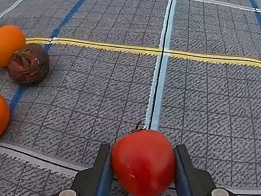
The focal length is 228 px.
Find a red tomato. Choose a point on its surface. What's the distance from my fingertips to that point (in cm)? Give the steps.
Where the fingertips would meet: at (142, 156), depth ~ 12.9 cm
Red tomato: at (143, 164), depth ~ 9.9 cm
Ahead = object depth - fingertip depth = 9.9 - 12.9 = -3.0 cm
Right of the fingertips ~ 0.0 cm
Down from the fingertips ~ -0.5 cm
Total distance = sqrt(ahead**2 + right**2 + down**2) = sqrt((-3.0)**2 + 0.0**2 + (-0.5)**2) = 3.0 cm
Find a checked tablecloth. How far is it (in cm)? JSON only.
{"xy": [218, 64], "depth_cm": 17.5}
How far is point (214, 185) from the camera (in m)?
0.08
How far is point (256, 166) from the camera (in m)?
0.12
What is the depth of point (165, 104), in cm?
15.1
